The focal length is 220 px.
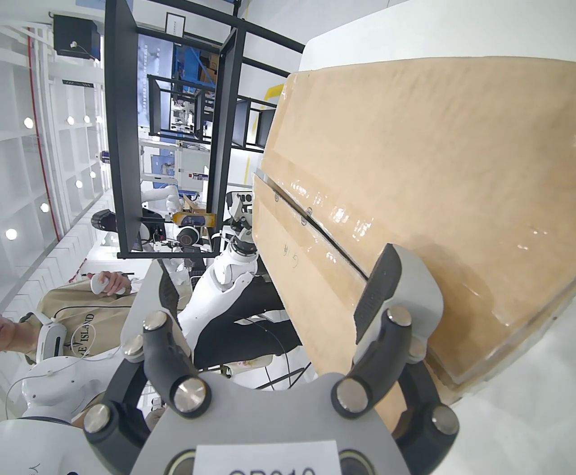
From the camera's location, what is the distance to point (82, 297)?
78.9 cm

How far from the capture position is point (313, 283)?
182 millimetres

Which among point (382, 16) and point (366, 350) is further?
point (382, 16)

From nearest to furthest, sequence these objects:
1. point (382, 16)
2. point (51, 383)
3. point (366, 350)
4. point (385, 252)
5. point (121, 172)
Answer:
point (366, 350)
point (385, 252)
point (382, 16)
point (51, 383)
point (121, 172)

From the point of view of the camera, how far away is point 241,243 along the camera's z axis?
19.69 inches

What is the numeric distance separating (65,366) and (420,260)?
0.697 m

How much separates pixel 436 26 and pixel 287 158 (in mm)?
275

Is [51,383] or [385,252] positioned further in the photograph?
[51,383]

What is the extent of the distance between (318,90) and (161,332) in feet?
0.659

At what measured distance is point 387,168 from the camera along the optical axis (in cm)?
11.8

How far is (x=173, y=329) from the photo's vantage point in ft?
0.257

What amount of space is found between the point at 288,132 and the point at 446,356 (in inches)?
8.72

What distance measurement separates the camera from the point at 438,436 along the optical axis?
0.063m

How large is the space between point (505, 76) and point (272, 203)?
20.8 centimetres

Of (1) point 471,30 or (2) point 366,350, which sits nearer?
(2) point 366,350

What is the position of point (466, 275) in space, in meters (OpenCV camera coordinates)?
(0.074, 0.014, 0.084)

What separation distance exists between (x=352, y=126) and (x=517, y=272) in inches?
4.65

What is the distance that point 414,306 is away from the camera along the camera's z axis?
7.5 centimetres

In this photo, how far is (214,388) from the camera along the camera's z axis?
2.52 inches

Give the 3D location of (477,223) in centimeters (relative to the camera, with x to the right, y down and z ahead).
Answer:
(7.6, -0.6, 8.1)

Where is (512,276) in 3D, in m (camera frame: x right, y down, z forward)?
(0.081, 0.012, 0.071)

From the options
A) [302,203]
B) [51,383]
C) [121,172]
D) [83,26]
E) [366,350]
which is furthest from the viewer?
[83,26]

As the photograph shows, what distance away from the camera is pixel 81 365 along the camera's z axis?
481 millimetres
